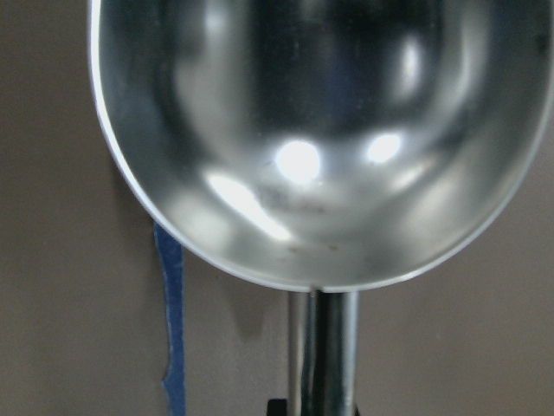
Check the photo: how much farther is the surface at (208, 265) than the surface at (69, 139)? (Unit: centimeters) 2.3 cm
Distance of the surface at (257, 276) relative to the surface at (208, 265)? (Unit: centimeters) 6.1 cm
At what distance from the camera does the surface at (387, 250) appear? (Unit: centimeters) 10.4 cm
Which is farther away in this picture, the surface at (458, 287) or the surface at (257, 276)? The surface at (458, 287)
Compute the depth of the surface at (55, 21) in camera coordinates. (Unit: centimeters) 11.4 cm
